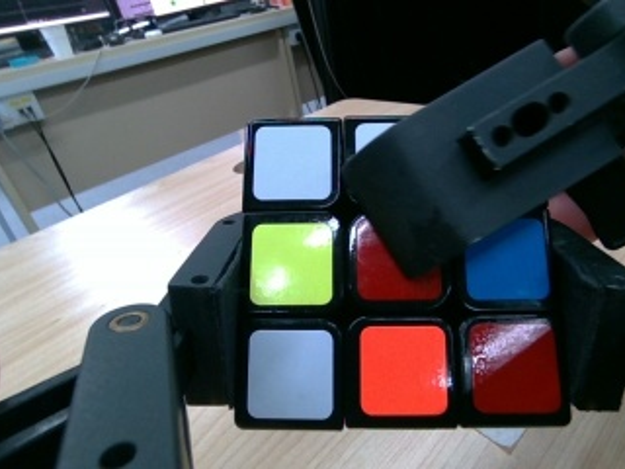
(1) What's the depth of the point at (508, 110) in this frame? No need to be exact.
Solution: Roughly 8 cm
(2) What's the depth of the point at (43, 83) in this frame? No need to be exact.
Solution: Roughly 133 cm
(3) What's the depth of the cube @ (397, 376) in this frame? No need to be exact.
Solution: Roughly 8 cm
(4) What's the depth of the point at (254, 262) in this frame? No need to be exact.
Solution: Roughly 9 cm
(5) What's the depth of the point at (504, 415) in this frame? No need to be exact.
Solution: Roughly 8 cm
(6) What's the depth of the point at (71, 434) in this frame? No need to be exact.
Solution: Roughly 5 cm
